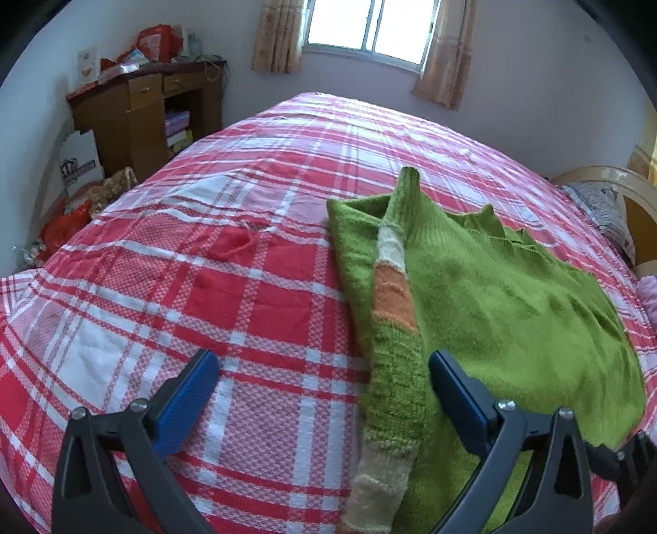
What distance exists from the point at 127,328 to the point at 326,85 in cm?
206.3

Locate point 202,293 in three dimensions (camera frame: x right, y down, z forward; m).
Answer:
(-0.064, 0.007, 0.126)

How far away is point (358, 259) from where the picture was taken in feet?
0.494

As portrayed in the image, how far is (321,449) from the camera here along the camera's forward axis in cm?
8.7

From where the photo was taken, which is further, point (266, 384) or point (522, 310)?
point (522, 310)

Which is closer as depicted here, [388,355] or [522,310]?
[388,355]

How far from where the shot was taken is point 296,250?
0.526 ft

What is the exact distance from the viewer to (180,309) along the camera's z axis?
0.382ft

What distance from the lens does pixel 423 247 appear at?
0.167m

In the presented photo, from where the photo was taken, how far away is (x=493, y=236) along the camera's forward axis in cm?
23.2

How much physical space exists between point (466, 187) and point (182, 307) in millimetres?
431

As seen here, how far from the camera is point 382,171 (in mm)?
297

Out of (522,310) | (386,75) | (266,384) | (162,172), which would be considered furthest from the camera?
(386,75)

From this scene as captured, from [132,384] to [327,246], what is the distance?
0.143 m

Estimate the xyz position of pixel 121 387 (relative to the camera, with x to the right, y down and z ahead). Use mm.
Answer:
(-92, 50, 82)

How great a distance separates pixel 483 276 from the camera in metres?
0.163

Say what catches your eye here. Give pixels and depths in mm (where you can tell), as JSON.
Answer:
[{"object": "brown wooden desk", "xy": [139, 110], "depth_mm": 801}, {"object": "grey pillow", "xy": [607, 192]}, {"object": "green knitted sweater", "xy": [505, 296], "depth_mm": 154}, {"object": "curtained window", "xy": [369, 29]}]

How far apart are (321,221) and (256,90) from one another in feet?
6.764
